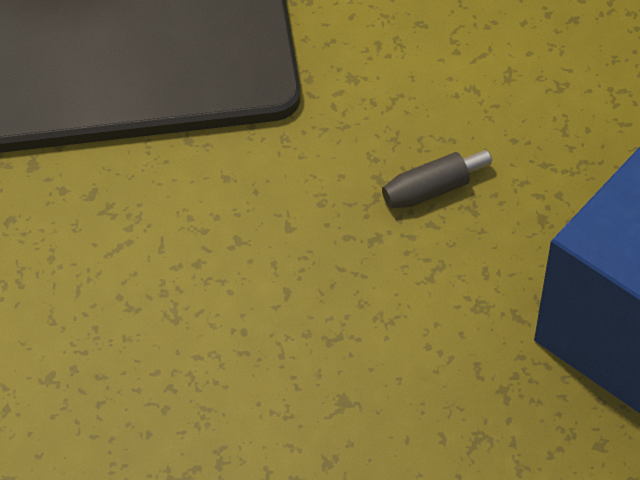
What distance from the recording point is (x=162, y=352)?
573 mm

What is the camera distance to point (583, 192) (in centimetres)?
60.6

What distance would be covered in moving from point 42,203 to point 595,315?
0.641ft

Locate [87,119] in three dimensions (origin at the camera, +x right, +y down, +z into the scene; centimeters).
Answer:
(-8.1, -4.2, 61.6)

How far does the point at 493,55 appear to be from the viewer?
0.641 meters

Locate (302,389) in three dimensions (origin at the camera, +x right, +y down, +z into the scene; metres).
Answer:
(-0.006, 0.048, 0.564)

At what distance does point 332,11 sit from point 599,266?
7.12 inches

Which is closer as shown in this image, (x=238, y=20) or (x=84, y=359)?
(x=84, y=359)

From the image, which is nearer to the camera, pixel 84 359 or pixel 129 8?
pixel 84 359

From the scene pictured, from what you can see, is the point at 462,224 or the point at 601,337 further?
the point at 462,224

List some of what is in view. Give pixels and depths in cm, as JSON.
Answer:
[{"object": "plug", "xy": [433, 179], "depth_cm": 59.7}]

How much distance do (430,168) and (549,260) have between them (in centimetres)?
7.9

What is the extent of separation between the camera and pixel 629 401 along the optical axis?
0.556 metres

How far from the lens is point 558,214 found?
601 millimetres

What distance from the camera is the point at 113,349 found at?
0.574 meters

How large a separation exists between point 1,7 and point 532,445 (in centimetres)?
25.4

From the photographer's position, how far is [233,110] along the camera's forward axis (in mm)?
618

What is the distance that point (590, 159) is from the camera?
614 mm
